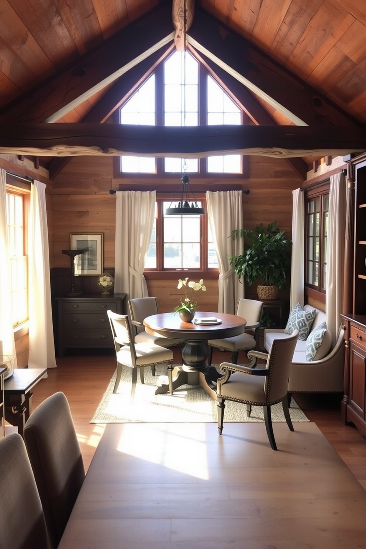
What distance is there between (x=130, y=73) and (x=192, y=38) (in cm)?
159

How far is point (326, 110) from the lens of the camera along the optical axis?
4473 mm

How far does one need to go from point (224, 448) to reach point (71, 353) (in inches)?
198

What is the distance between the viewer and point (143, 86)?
6.77 metres

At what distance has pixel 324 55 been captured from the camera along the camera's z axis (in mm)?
4086

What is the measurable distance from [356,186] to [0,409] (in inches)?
133

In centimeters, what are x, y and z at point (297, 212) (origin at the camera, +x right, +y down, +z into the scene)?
(154, -84, 635)

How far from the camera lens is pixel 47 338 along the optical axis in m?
5.93

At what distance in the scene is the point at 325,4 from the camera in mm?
3582

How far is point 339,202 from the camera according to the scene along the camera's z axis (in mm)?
4727

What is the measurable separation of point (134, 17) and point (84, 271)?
3.44 m

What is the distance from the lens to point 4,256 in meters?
4.59

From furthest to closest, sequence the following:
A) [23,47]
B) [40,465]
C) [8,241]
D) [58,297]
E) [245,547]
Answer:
[58,297] → [8,241] → [23,47] → [40,465] → [245,547]

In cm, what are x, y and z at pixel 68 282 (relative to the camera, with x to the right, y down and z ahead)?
(-169, 11, 689)

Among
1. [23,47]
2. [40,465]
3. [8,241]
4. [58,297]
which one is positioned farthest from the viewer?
[58,297]

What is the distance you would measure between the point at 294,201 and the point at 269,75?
216 cm

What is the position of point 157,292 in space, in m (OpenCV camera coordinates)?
(-0.38, 0.27, 7.00)

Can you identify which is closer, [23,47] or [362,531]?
[362,531]

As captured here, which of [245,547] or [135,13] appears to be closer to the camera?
[245,547]

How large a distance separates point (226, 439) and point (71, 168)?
5547 mm

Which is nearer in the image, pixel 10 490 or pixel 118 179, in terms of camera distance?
pixel 10 490

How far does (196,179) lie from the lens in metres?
6.88

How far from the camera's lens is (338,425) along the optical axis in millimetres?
4145
